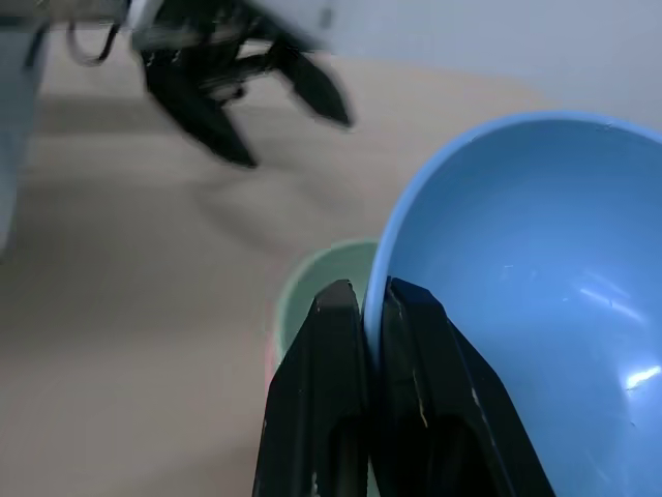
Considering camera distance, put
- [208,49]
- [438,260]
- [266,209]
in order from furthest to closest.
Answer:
1. [266,209]
2. [208,49]
3. [438,260]

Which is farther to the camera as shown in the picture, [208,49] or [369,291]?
[208,49]

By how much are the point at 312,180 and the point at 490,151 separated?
26.1cm

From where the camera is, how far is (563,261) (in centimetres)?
13.5

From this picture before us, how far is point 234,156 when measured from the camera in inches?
8.71

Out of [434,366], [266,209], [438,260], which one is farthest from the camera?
[266,209]

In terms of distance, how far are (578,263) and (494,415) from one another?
9.8 cm

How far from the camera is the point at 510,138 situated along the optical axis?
10.1cm

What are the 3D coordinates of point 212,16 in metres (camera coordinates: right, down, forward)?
(-0.062, -0.126, 0.220)

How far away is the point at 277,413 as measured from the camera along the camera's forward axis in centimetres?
6.1

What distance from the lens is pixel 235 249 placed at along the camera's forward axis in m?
0.28

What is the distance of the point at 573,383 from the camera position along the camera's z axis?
0.419ft

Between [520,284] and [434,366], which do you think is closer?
[434,366]

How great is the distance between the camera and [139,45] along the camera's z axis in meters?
0.22

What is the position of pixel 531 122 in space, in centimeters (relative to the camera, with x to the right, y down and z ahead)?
(5.1, -3.1, 10.1)

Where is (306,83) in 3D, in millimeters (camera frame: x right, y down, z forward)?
(-12, -103, 256)

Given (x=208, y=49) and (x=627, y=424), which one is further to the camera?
(x=208, y=49)

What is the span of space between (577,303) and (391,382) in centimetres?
10.0

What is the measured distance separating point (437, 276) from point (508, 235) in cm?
3.0

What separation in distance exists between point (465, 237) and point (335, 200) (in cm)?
22.9

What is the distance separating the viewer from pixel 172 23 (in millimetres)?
214

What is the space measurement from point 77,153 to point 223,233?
0.14 metres

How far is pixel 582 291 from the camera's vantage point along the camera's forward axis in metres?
0.14
